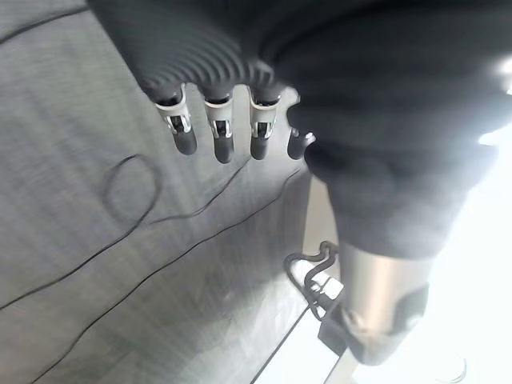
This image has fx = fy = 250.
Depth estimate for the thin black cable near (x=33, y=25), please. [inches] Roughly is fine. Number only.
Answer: 18
